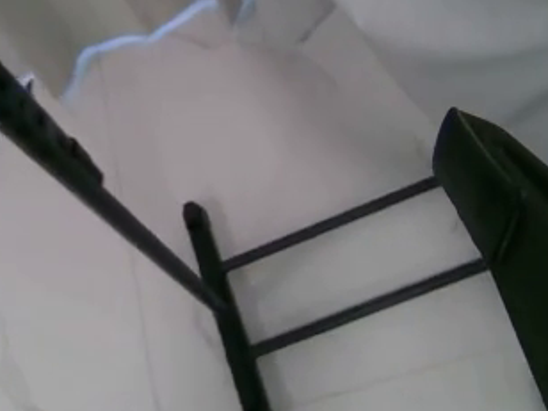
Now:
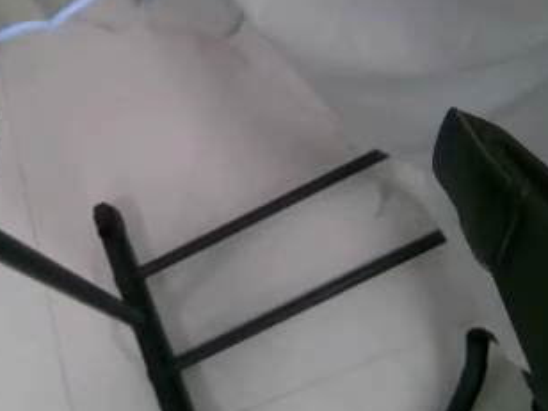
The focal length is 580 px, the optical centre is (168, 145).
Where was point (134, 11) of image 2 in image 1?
[228, 30]
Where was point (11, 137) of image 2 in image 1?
[106, 138]
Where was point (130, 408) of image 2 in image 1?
[209, 388]
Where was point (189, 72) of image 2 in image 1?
[277, 87]
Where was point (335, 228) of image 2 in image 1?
[411, 239]
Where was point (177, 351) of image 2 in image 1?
[253, 340]
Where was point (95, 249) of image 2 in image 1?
[182, 243]
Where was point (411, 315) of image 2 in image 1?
[483, 325]
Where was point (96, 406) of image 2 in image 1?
[177, 384]
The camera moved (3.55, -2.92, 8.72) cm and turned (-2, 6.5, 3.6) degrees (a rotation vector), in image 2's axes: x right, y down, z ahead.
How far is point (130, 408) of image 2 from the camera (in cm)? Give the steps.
Match in image 1: (209, 388)
Lens distortion: small
Corrected for the turn = (209, 388) rotated by (2, -6.5, -3.6) degrees = (157, 363)
Parallax in y = 363 - 408 = -45 px
Pixels from centre = 363 - 145 = 218 px
Depth = (focal length × move down - pixels from centre × move ahead) / parallax = (580 × (-2.92) - 218 × 8.72) / (-45) = (-1693.6 - 1900.96) / (-45) = -3594.56 / (-45) = 79.9 cm
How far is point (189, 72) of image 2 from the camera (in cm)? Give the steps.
Match in image 1: (277, 87)
Lens distortion: small
Corrected for the turn = (277, 87) rotated by (2, -6.5, -3.6) degrees = (206, 63)
Parallax in x = 206 - 189 = 17 px
Pixels from centre = 206 - 168 = 38 px
Depth = (focal length × move right - pixels from centre × move ahead) / parallax = (580 × 3.55 - 38 × 8.72) / 17 = (2059 - 331.36) / 17 = 1727.64 / 17 = 101.6 cm
